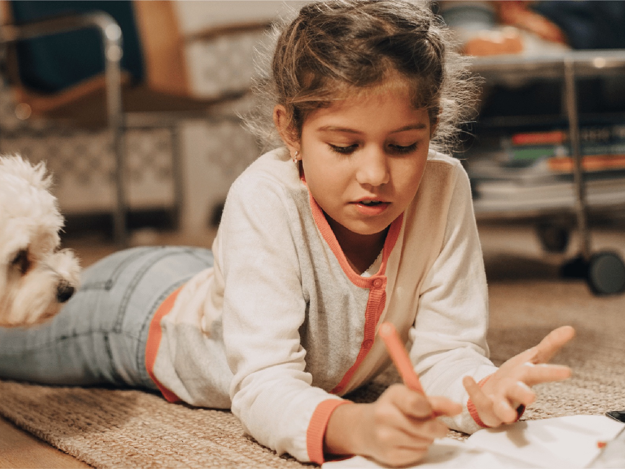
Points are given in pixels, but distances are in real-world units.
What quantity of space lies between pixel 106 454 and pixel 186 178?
2.38 meters

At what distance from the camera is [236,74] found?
299 cm

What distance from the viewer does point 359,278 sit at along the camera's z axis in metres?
0.72

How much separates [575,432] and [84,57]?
82.8 inches

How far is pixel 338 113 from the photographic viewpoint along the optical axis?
65 cm

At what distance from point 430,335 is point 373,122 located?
0.25m

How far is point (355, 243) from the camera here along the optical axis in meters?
0.76

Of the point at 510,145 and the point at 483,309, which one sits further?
the point at 510,145

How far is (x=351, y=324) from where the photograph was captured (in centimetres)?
73

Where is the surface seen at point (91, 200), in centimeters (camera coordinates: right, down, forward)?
(-92, -14, 281)

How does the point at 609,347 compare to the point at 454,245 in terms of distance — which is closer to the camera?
the point at 454,245

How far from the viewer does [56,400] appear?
0.89 meters

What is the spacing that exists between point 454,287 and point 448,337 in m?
0.05

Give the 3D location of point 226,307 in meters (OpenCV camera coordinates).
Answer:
(-0.09, 0.07, 0.69)

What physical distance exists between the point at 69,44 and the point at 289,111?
6.01 ft

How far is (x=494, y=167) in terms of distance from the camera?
5.30 ft

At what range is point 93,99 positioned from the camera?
209cm

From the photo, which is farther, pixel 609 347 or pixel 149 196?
pixel 149 196

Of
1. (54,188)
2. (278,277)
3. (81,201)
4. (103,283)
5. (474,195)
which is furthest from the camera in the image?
(81,201)

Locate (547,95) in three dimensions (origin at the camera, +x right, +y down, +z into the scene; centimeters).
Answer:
(80, -47, 244)

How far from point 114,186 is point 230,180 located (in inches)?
20.6

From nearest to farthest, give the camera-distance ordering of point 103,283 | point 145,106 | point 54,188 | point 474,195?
point 54,188 < point 103,283 < point 474,195 < point 145,106

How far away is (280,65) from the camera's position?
0.72 metres
